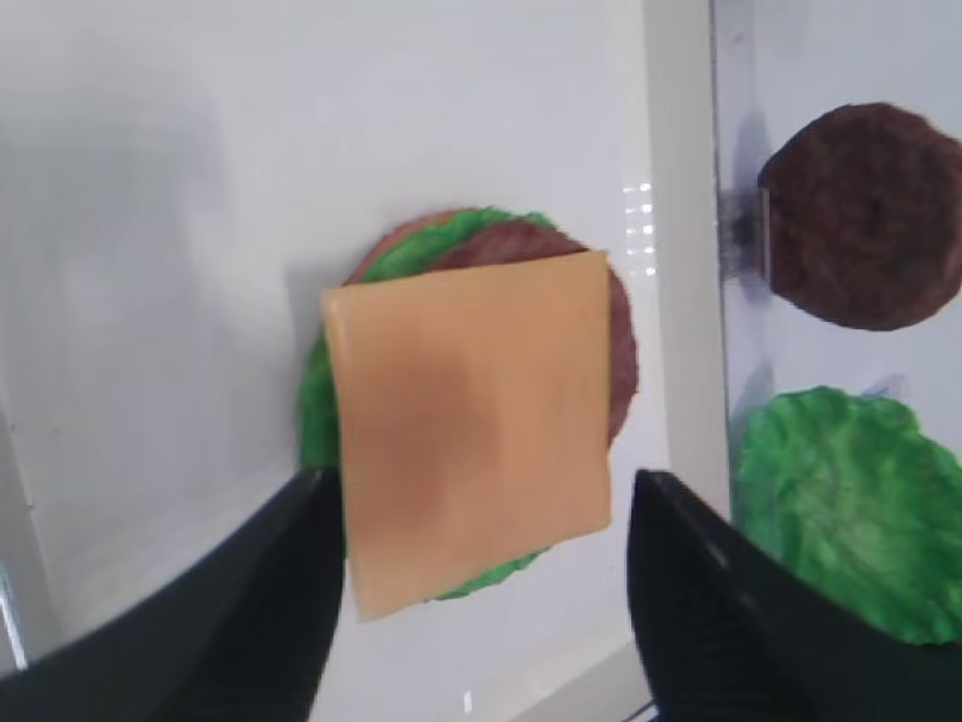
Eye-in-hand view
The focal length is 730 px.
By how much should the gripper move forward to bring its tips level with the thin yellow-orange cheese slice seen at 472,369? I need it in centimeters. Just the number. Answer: 7
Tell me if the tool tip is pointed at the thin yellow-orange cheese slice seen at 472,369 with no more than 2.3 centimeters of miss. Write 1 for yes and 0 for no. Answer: 1
